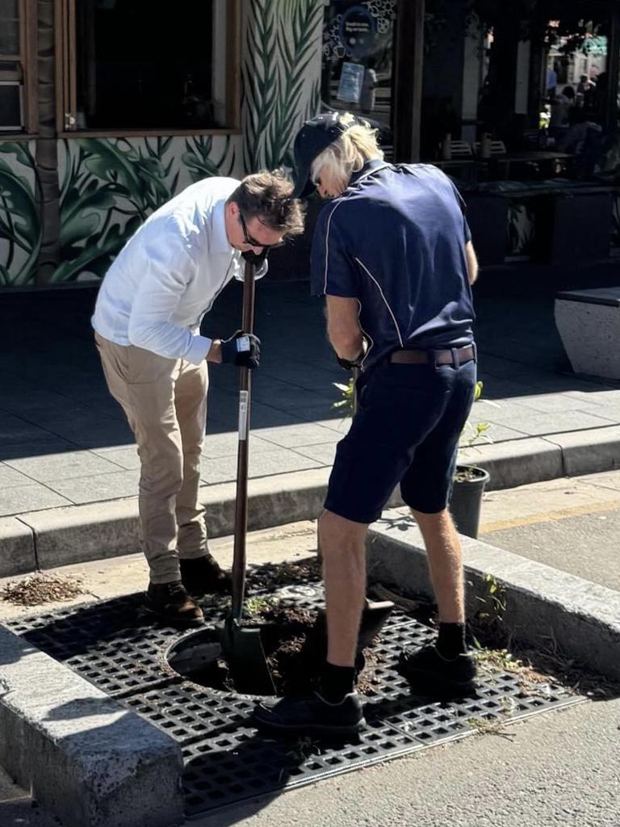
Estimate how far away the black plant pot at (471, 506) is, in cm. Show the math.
Endpoints: (475, 466), (461, 534)
Real span ≈ 29.2 cm
Span in pixels = √((475 − 461)² + (534 − 466)²) = 69 px
Focal length ≈ 1370 px
Distance from the camera = focal length × real span / span in pixels = 1370 × 29.2 / 69 = 579.8 cm
